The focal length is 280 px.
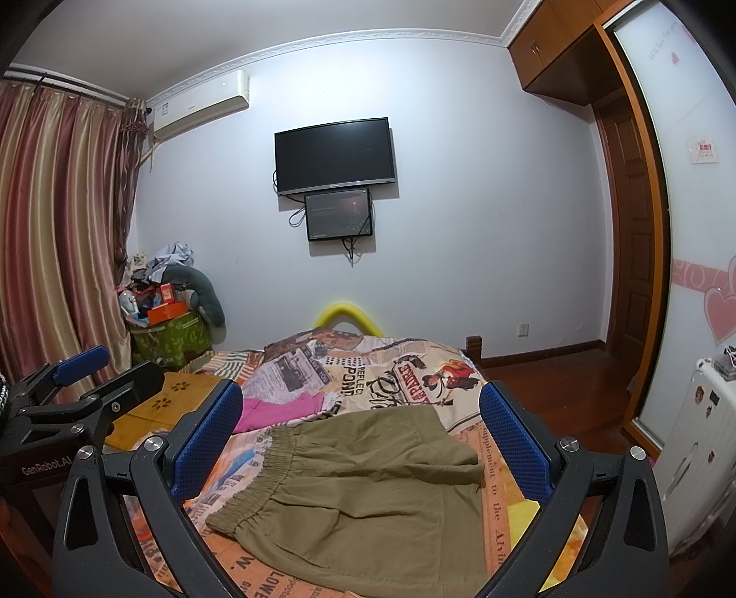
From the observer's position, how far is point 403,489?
39.0 centimetres

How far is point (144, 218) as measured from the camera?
176.5 centimetres

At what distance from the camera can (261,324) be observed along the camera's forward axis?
1.896 m

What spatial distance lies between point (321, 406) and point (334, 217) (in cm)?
123.3

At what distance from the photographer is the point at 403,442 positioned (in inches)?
20.35

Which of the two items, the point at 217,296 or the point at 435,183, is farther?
the point at 217,296

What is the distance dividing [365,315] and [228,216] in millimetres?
1163

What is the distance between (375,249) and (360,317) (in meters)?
0.440

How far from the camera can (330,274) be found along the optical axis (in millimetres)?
1799

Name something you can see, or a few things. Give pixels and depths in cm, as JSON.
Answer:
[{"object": "newspaper-print bedsheet", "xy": [382, 373], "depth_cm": 86.0}]

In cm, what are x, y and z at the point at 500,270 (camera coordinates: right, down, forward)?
(94.5, -23.6, 173.2)

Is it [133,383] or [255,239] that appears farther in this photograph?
[255,239]

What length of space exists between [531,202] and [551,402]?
1.317 metres

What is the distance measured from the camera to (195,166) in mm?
1668

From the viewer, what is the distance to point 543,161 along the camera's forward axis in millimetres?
1527

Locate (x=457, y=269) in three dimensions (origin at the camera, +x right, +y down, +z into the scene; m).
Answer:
(0.631, -0.232, 1.747)

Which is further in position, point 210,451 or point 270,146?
point 270,146

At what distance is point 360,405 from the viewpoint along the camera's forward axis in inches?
26.74
